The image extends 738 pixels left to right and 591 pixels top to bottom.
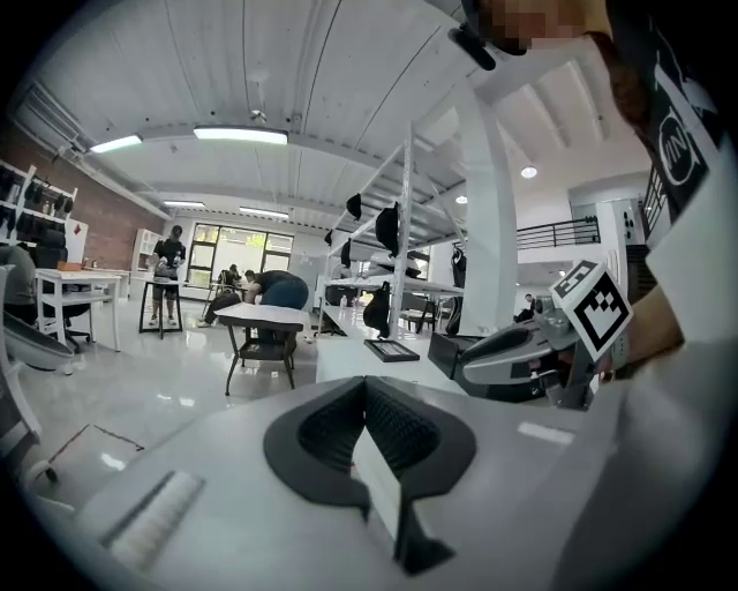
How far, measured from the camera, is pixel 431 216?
984 millimetres

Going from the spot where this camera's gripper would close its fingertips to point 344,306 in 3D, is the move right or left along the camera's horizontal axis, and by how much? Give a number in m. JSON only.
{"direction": "left", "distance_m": 0.228}

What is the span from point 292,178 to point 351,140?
5.062ft

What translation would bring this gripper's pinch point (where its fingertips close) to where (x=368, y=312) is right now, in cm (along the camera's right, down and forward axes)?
(1.2, 4.5, 73.7)

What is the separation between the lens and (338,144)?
199.7 cm

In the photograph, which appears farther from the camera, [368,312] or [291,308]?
[291,308]

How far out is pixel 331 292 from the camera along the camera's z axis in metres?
2.87

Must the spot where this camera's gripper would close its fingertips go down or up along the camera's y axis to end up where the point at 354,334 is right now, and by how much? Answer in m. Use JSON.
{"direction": "down", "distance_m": 0.263}

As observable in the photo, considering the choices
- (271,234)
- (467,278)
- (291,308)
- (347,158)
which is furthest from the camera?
(271,234)

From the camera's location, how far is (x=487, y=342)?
0.20m

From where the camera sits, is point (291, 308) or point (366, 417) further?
point (291, 308)

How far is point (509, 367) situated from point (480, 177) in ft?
3.96

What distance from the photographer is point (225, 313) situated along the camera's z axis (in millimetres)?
1084

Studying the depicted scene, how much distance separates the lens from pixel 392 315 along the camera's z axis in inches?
31.84

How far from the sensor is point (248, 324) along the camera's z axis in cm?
107.9

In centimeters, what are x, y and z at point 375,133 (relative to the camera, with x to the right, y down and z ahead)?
(14.2, -203.8, 177.8)

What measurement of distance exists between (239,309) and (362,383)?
157.9 centimetres

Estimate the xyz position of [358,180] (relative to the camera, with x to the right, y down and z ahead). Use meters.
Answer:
(-0.115, -2.073, 2.920)

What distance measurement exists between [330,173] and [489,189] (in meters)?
2.81

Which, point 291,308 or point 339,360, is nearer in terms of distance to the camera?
point 339,360

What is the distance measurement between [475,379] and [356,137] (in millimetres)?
2768

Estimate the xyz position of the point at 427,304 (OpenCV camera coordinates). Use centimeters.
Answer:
(66.3, 12.6, 177.5)

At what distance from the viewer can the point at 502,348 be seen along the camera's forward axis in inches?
7.41

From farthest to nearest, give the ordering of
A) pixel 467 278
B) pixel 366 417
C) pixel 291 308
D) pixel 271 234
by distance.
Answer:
pixel 271 234 → pixel 291 308 → pixel 467 278 → pixel 366 417

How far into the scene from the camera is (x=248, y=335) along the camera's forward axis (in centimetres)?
151.7

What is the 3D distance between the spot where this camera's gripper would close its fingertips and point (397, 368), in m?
0.32

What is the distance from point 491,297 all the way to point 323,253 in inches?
196.80
